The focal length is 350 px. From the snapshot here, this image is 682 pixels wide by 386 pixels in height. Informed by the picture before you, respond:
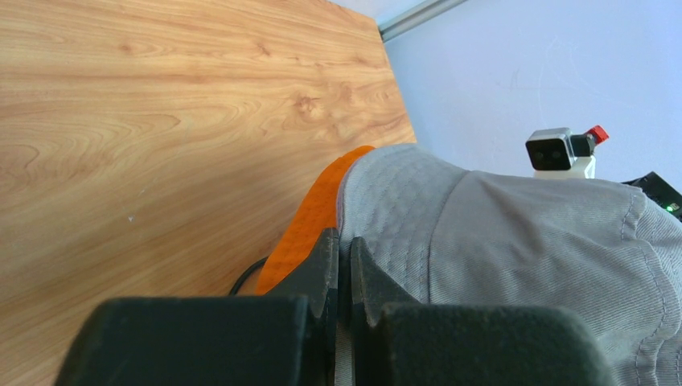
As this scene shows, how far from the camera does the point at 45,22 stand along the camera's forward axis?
18.9 centimetres

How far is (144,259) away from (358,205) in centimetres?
13.9

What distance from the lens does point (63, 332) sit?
16.3 cm

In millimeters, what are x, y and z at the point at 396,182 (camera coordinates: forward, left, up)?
(171, -24, 7)

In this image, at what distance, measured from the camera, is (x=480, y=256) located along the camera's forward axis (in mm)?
142

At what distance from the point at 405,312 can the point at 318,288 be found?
5.4 cm

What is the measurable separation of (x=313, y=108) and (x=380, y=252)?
297 mm

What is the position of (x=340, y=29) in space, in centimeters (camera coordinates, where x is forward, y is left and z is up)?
(52.5, 1.0, 25.4)

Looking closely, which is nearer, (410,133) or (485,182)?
(485,182)

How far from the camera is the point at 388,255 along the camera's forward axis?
5.51 inches

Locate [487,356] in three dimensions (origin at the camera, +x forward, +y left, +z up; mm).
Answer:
(31, -13, -15)

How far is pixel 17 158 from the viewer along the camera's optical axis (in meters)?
0.165

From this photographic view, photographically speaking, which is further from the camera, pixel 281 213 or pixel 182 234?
pixel 281 213

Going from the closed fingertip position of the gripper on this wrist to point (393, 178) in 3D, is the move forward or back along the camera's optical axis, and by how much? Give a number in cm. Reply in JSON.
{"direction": "forward", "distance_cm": 2.3}

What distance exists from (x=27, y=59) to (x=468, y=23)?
0.707 meters

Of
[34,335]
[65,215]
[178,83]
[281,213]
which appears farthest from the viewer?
[281,213]

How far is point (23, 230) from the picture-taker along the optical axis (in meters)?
0.160

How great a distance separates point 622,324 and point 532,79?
26.26 inches

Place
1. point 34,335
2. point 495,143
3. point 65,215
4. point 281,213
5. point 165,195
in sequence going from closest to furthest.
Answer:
point 34,335, point 65,215, point 165,195, point 281,213, point 495,143

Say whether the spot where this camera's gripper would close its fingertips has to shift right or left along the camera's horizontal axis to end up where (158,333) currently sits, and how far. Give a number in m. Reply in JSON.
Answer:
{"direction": "left", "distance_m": 0.017}

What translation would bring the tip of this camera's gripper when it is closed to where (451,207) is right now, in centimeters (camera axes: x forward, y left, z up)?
(1.5, -5.0, 1.3)

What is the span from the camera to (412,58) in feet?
2.467

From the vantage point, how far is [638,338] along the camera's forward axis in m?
0.123

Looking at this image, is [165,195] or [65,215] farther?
[165,195]

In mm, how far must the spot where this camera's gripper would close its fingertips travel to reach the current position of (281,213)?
175

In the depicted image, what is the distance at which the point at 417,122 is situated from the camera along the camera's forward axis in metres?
0.791

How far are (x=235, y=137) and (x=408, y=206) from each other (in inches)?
7.22
